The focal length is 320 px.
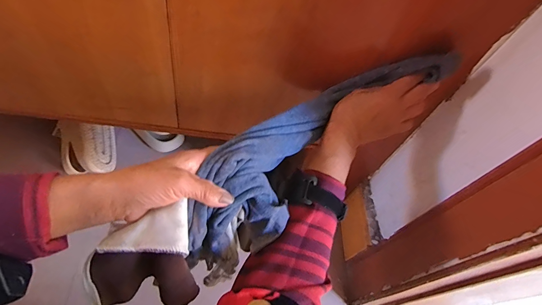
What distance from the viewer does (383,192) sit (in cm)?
61.6

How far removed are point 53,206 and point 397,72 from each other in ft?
1.28

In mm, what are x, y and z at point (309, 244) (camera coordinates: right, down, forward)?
(40, 97, 332)

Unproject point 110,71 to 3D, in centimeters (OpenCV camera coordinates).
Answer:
(-20.7, -10.4, 40.9)

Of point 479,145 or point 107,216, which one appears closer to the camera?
point 107,216

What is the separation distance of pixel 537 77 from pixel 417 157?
8.41 inches

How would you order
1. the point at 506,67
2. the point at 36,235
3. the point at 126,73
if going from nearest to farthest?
the point at 36,235 → the point at 506,67 → the point at 126,73

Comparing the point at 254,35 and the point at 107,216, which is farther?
the point at 254,35

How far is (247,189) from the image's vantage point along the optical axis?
12.52 inches

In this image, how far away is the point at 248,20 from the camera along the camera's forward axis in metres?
0.35

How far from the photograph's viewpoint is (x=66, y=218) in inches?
10.56

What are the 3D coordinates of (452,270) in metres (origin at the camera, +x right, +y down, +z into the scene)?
(0.231, 0.151, 0.404)

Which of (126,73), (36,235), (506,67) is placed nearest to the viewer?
(36,235)

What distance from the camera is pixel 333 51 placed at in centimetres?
38.8

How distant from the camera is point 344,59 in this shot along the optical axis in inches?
15.62

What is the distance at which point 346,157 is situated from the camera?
396 millimetres

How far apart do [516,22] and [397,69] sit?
0.430 ft

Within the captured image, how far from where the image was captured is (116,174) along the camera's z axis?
0.27 metres

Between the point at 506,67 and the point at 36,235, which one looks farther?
the point at 506,67

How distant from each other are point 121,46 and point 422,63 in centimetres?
35.9

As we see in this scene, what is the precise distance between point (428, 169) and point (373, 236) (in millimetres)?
197

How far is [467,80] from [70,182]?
477 mm

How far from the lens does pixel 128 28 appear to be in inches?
13.96
